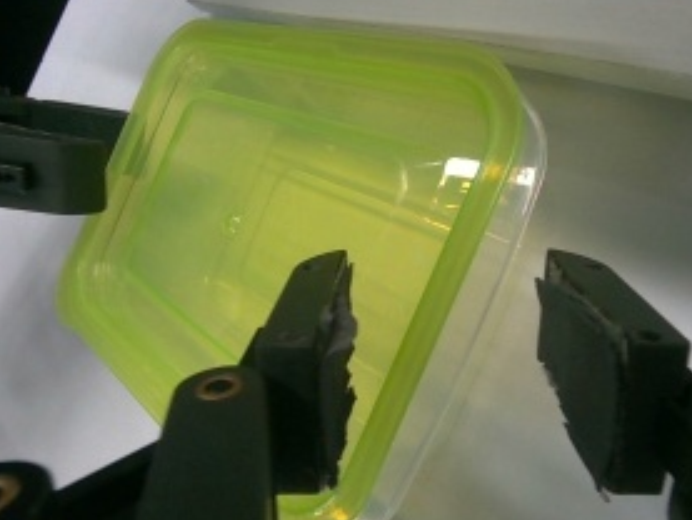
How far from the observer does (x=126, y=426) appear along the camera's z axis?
0.245 metres

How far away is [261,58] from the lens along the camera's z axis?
0.173m

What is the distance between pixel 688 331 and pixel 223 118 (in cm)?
15.4

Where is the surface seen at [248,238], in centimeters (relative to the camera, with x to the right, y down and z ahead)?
(-3.4, -0.7, 19.6)

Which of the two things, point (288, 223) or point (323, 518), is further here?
point (288, 223)

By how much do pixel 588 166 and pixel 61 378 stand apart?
27.1 centimetres

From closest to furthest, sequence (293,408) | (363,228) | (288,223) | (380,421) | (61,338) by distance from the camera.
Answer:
(293,408) < (380,421) < (363,228) < (288,223) < (61,338)

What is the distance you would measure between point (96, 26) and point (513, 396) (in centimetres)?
36.0

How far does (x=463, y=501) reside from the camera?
0.139 metres

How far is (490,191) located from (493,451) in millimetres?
80

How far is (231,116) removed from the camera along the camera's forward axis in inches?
7.44

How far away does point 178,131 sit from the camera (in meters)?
0.196

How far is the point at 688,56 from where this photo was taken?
11.5 centimetres

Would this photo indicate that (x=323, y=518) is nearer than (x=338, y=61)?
Yes

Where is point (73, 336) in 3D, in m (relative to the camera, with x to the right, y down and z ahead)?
(-0.138, 0.039, 0.292)

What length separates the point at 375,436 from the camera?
9.1cm

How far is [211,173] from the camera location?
19.5 cm

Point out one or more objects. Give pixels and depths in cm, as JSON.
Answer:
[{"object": "lid", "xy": [286, 201], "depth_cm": 18.8}]
